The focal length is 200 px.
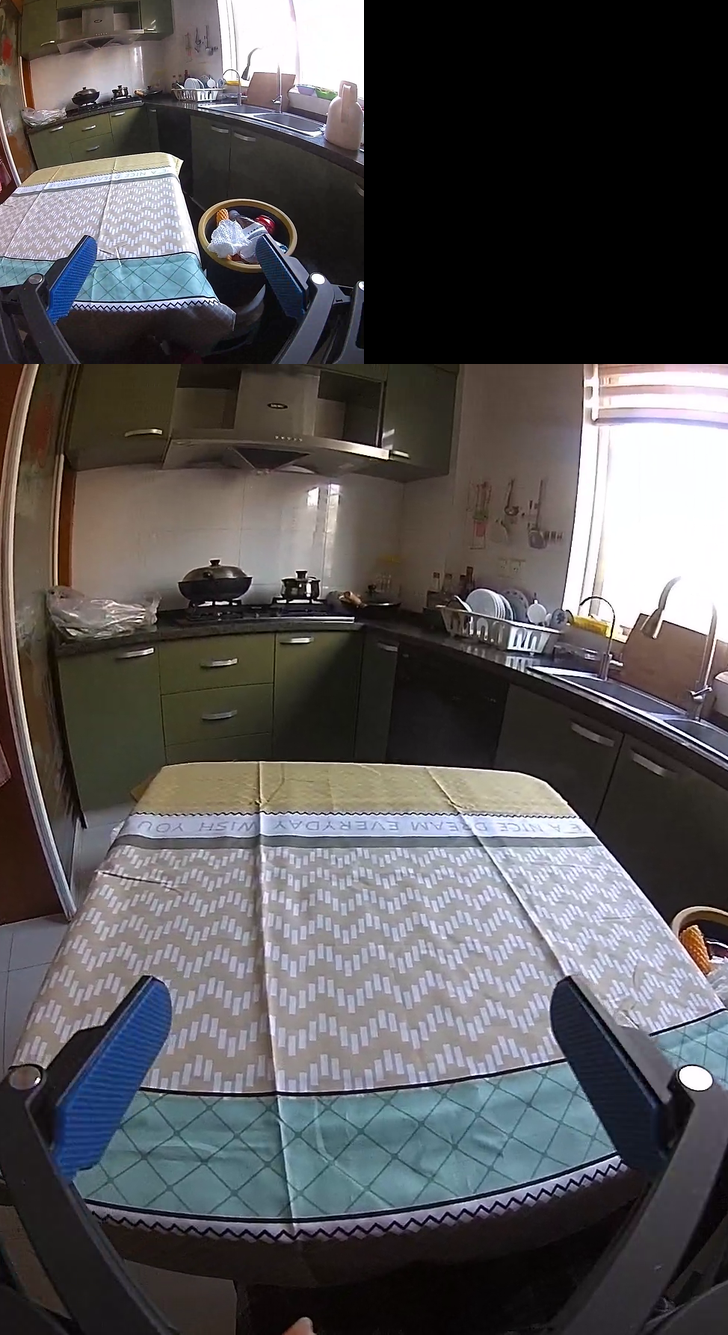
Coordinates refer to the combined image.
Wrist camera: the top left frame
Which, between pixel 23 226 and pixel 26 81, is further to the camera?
pixel 26 81

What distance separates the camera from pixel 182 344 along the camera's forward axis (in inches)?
9.19

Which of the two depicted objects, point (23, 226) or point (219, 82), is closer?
point (23, 226)

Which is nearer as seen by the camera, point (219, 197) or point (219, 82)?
point (219, 197)

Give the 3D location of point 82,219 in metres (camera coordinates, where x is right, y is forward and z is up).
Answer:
(-0.221, 0.389, -0.083)

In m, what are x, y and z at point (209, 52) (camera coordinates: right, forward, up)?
(0.280, 1.577, 1.249)

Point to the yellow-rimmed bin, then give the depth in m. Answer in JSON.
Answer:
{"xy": [248, 268], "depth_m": 0.317}

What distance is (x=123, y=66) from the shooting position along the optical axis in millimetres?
2048

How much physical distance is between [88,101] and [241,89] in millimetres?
1527

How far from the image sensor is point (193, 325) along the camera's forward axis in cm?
22.3

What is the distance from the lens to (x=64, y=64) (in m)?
1.68

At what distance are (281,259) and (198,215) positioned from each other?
134.6cm

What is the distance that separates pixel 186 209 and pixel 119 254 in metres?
0.18

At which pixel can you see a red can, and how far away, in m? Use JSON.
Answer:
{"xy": [266, 221], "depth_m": 0.441}

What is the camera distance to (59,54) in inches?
62.70

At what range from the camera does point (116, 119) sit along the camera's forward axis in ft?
6.01

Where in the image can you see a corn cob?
[221, 215]

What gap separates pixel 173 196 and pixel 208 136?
746mm

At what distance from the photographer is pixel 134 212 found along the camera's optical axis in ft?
1.35

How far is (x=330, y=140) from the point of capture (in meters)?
0.55
